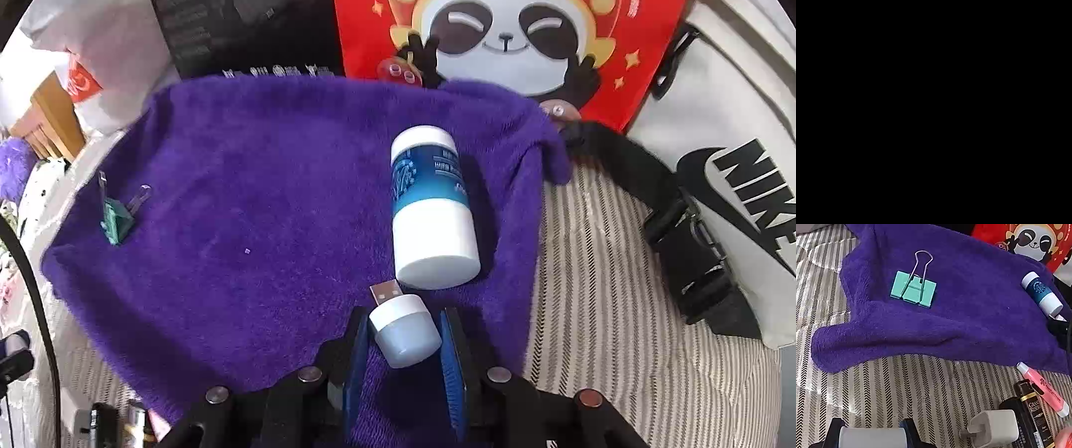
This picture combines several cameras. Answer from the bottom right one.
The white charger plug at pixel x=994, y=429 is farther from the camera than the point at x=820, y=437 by 2.6 cm.
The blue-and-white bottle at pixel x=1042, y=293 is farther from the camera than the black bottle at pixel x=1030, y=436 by 16.1 cm.
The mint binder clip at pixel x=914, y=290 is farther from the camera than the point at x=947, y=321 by 4.6 cm.
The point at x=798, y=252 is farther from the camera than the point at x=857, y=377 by 7.3 cm.
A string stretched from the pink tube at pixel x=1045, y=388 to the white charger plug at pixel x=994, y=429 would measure 10.9 cm.
